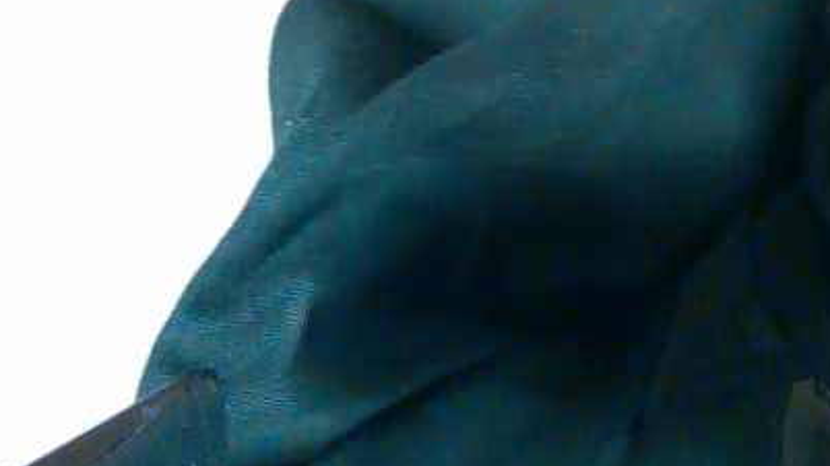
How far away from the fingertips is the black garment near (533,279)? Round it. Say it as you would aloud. Five centimetres
